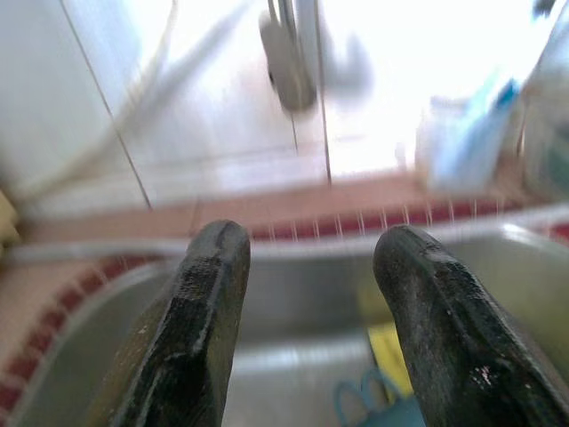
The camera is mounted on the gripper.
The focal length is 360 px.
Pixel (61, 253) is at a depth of 31.1 centimetres.
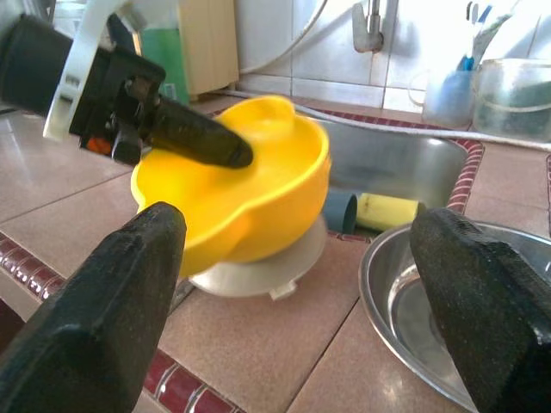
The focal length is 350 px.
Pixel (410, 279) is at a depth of 21.0 centimetres.
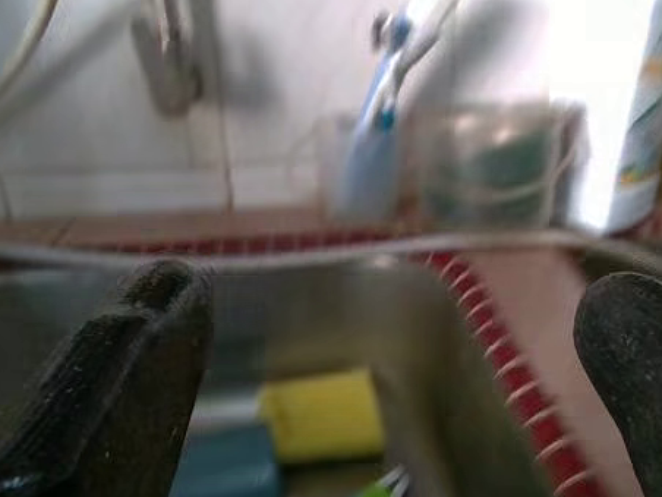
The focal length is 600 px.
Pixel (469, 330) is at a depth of 35.7 centimetres.
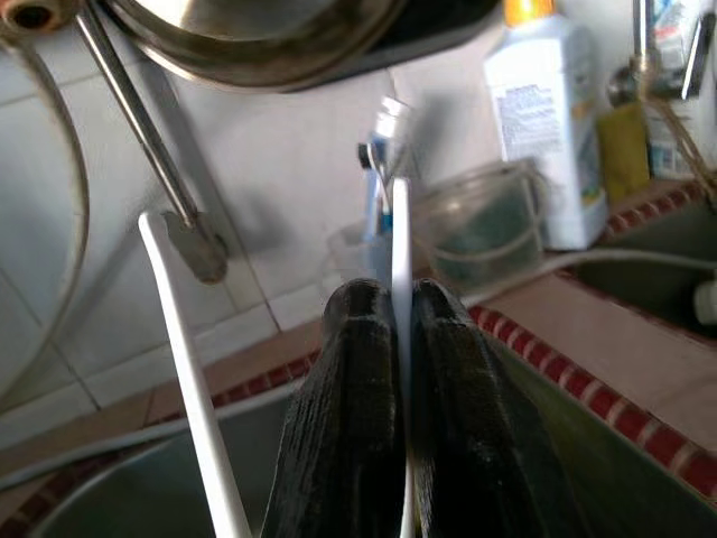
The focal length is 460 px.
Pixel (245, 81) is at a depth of 35.4 centimetres.
